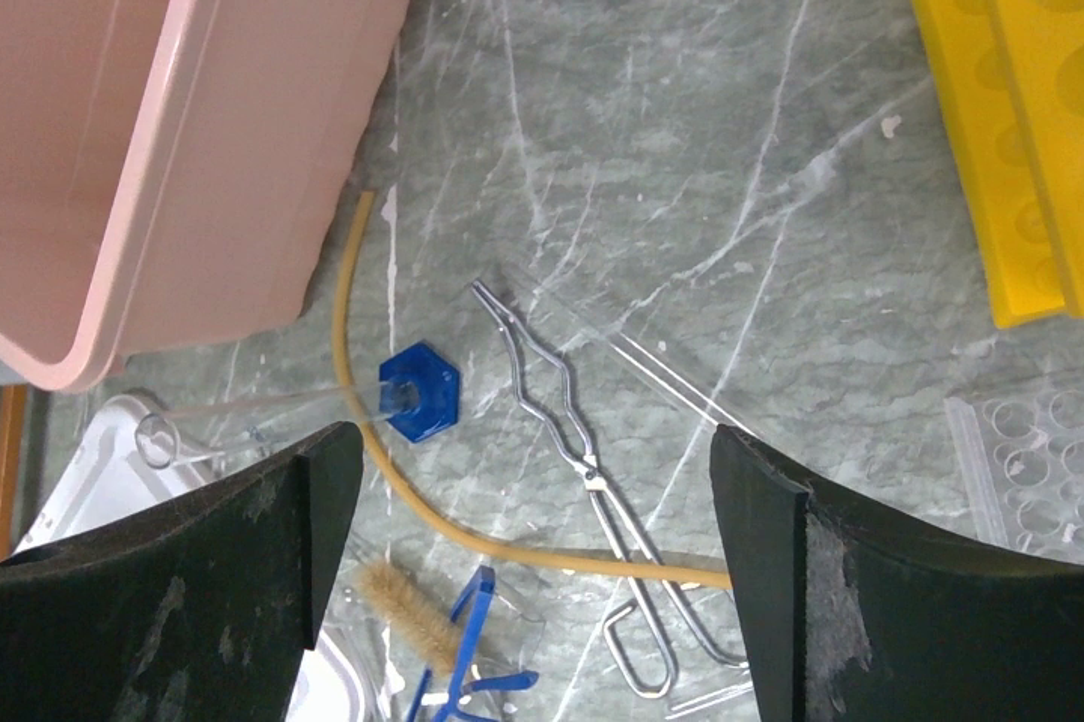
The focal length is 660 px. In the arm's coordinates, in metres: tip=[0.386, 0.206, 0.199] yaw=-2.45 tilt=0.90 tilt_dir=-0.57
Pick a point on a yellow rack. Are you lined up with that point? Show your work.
Yellow rack: pixel (1069, 149)
Going straight down, the gripper lands at: (689, 385)
Error right in the image ≈ 0.129 m
Error up in the image ≈ 0.079 m
Image right, in the arm's axes = (cos(yaw), sin(yaw)) = (cos(-2.45), sin(-2.45)) = (-0.770, -0.638)
Image up, in the arm's axes = (-sin(yaw), cos(yaw)) = (0.638, -0.770)
Move = error right × image right + error up × image up = 0.129 × (-0.770, -0.638) + 0.079 × (0.638, -0.770) = (-0.049, -0.143) m
Target = tip + move = (0.386, 0.206) + (-0.049, -0.143) = (0.337, 0.063) m
Length of the move = √((-0.049)² + (-0.143)²) = 0.151 m
Lined up (within 0.02 m)? 0.151 ≥ 0.02, so no
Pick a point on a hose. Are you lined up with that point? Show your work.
Hose: pixel (342, 301)
Going straight down, the gripper lands at: (689, 385)
Error right in the image ≈ -0.208 m
Error up in the image ≈ 0.046 m
Image right, in the arm's axes = (cos(yaw), sin(yaw)) = (cos(-2.45), sin(-2.45)) = (-0.770, -0.638)
Image up, in the arm's axes = (-sin(yaw), cos(yaw)) = (0.638, -0.770)
Move = error right × image right + error up × image up = -0.208 × (-0.770, -0.638) + 0.046 × (0.638, -0.770) = (0.190, 0.097) m
Target = tip + move = (0.386, 0.206) + (0.190, 0.097) = (0.576, 0.303) m
Length of the move = √(0.190² + 0.097²) = 0.213 m
Lined up (within 0.02 m)? 0.213 ≥ 0.02, so no
